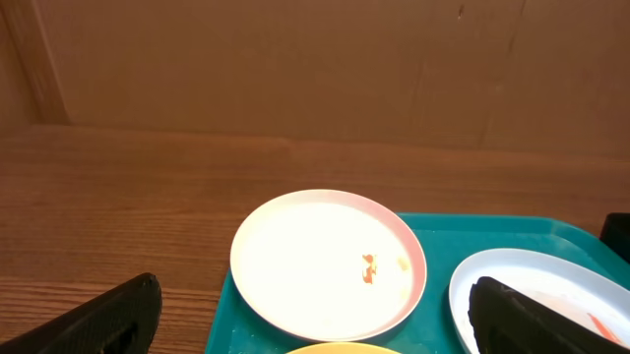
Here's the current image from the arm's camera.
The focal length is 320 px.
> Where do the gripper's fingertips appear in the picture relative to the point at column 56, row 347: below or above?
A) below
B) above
B
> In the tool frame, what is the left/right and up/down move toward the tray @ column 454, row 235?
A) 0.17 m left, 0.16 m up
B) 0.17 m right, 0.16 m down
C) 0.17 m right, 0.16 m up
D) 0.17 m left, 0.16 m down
B
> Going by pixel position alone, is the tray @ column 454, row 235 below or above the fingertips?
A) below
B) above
B
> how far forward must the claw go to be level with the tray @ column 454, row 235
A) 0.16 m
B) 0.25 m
B
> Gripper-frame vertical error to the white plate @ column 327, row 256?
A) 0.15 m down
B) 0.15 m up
A
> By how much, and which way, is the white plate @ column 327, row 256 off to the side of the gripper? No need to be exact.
0.01 m right
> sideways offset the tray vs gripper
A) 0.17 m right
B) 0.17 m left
A
